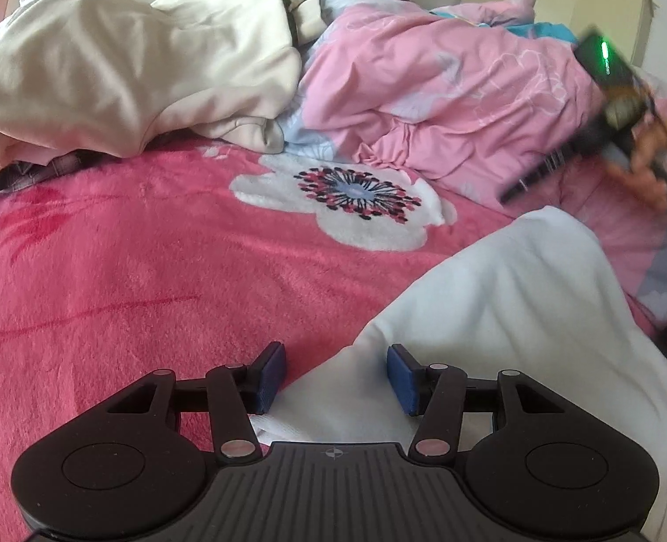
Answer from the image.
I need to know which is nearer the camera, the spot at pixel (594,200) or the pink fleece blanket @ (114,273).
pink fleece blanket @ (114,273)

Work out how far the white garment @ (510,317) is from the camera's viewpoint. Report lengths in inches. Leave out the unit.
6.3

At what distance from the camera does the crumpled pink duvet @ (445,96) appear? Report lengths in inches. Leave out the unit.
11.7

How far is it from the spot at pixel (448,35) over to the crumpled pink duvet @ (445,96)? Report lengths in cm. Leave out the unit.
7.1

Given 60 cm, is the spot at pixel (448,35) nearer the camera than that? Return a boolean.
True

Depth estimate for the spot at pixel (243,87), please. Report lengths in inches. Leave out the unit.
12.8

